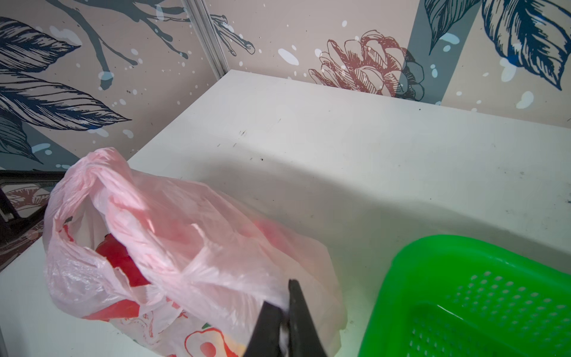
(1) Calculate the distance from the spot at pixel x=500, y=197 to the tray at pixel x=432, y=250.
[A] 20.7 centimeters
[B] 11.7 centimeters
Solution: A
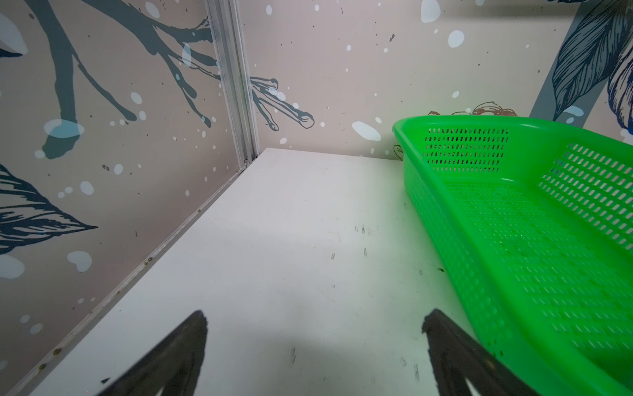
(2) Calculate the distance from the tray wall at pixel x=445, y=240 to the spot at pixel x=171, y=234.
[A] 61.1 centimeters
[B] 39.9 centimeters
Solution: B
